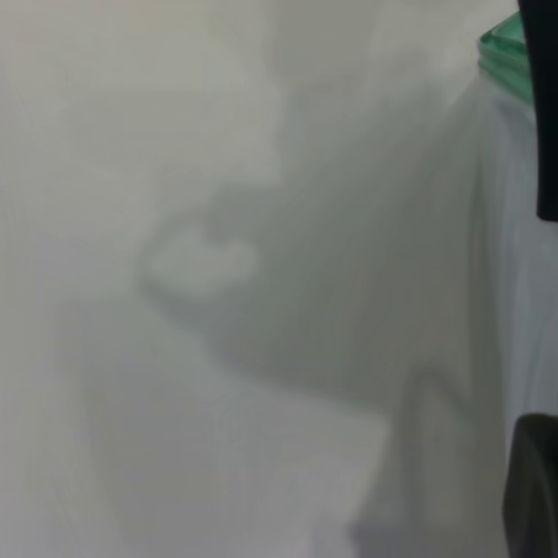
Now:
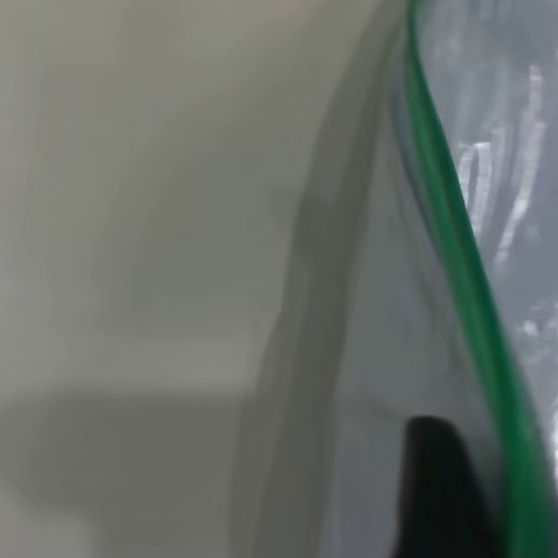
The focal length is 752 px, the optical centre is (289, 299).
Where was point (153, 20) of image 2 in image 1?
[176, 326]
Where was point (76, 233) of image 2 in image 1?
[166, 531]
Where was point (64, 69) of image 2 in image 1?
[118, 394]
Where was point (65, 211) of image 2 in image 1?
[151, 514]
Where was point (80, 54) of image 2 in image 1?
[127, 377]
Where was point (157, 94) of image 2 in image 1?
[196, 385]
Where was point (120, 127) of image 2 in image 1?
[175, 425]
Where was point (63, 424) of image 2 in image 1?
out of view
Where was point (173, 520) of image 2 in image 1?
out of view
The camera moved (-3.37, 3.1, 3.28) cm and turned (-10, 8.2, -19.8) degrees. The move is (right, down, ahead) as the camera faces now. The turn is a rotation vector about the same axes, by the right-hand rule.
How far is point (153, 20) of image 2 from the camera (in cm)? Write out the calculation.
Match in image 1: (176, 326)
Lens distortion: small
Without the rotation = (176, 326) rotated by (10, -8.2, 19.8) degrees = (83, 134)
Disparity in y = 134 - 20 = 114 px
Pixels from centre = 134 - 299 = -165 px
Depth = (focal length × move down - pixels from centre × move ahead) / disparity = (752 × 3.1 - (-165) × 3.28) / 114 = (2331.2 - (-541.2)) / 114 = 2872.4 / 114 = 25.2 cm
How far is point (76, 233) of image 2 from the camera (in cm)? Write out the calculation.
Match in image 1: (166, 531)
Lens distortion: small
Without the rotation = (166, 531) rotated by (10, -8.2, 19.8) degrees = (9, 328)
Disparity in y = 328 - 233 = 95 px
Pixels from centre = 328 - 299 = 29 px
Depth = (focal length × move down - pixels from centre × move ahead) / disparity = (752 × 3.1 - 29 × 3.28) / 95 = (2331.2 - 95.12) / 95 = 2236.08 / 95 = 23.5 cm
